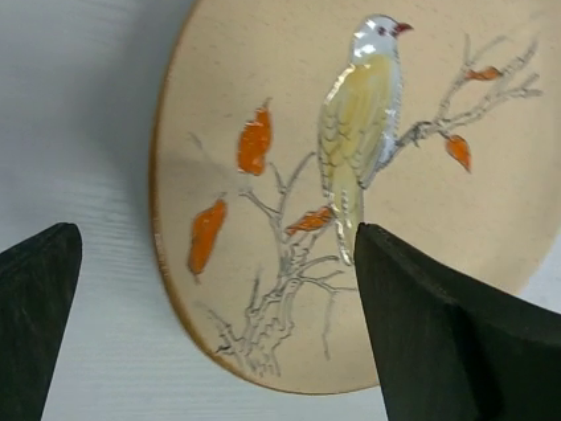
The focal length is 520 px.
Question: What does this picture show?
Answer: A tan plate decorated with a pale yellow bird on a branch with orange leaves lies on a light surface, with two dark gripper fingers in front.

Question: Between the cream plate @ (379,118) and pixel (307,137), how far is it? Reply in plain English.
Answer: roughly 0.033 m

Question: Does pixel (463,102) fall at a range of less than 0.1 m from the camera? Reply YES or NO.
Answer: NO

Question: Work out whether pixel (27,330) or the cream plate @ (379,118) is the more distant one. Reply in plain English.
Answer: The cream plate @ (379,118) is deeper.

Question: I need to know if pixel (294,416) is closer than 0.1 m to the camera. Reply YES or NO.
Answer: NO

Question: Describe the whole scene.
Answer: A round, cream-tan plate with a darker rim rests on a pale grey-white surface. It is decorated with a yellow and white bird perched among bare grey branches and a few orange leaves. Two black gripper fingers reach in from the lower left and lower right, and the plate runs out of view at the top and right.

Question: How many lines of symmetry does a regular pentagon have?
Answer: Five

